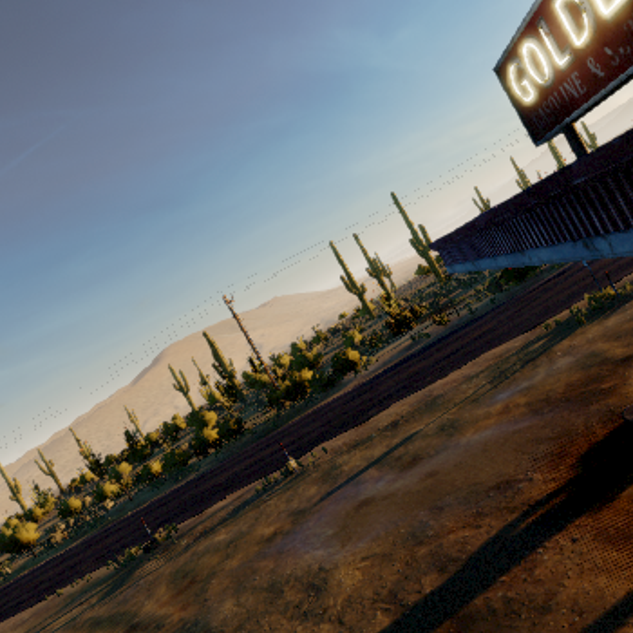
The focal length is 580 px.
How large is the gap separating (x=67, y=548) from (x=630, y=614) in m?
33.5

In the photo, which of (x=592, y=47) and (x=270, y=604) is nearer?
(x=592, y=47)

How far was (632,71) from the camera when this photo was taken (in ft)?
21.8

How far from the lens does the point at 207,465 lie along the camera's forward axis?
108 feet

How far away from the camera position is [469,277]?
48325 mm

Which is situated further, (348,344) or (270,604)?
(348,344)

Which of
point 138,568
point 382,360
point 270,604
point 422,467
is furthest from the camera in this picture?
point 382,360

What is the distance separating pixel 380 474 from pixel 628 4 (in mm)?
12137

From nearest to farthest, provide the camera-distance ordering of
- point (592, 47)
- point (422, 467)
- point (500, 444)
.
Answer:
1. point (592, 47)
2. point (500, 444)
3. point (422, 467)

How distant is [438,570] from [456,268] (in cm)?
569

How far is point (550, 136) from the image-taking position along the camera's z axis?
373 inches

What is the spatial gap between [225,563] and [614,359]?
37.6ft

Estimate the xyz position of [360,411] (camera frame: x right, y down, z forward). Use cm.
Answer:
(178, 394, 2354)

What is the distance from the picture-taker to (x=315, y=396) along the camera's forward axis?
3369cm

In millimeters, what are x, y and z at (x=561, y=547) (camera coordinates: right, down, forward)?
(3583, 3402, 8414)

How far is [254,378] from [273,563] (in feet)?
162

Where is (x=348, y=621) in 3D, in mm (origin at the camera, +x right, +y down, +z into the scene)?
(523, 5161, 9581)

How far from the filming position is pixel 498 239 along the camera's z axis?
7570 millimetres

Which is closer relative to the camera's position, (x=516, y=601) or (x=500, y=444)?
(x=516, y=601)

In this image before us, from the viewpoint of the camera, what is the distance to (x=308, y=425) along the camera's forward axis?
27041mm

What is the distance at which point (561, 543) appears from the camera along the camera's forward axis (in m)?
8.50

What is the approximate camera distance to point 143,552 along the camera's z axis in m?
21.4

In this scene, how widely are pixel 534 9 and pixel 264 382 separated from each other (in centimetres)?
5127
